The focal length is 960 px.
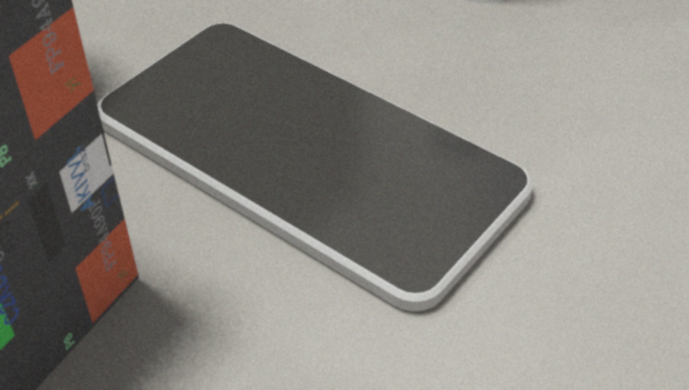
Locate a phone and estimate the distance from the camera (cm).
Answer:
[321, 162], 34.1 cm

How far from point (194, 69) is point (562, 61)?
0.150 meters

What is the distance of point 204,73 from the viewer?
37.6 cm

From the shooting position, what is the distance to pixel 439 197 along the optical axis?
32.9 centimetres

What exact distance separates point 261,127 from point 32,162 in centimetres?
12.1

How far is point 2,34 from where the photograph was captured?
22.0cm

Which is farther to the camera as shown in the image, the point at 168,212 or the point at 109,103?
the point at 109,103

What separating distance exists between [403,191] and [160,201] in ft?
0.282

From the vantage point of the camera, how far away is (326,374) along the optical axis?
11.36 inches

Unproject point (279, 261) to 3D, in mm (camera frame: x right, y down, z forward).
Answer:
(-22, 22, 320)

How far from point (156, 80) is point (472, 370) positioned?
17.0 cm

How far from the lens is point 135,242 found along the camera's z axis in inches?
12.82

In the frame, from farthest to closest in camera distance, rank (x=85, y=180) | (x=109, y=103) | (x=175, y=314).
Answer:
(x=109, y=103)
(x=175, y=314)
(x=85, y=180)

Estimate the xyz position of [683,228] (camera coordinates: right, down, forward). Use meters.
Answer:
(0.117, 0.012, 0.330)

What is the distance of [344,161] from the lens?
34.1 centimetres

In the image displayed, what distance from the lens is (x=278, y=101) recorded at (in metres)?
0.364

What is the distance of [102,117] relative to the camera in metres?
0.359

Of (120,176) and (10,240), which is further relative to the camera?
(120,176)
